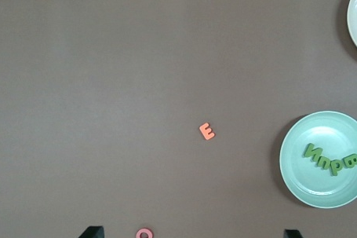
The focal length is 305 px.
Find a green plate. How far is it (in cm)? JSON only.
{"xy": [325, 188], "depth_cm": 63.4}
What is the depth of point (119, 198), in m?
0.62
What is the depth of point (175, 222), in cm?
62.9
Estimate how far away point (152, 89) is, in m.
0.63
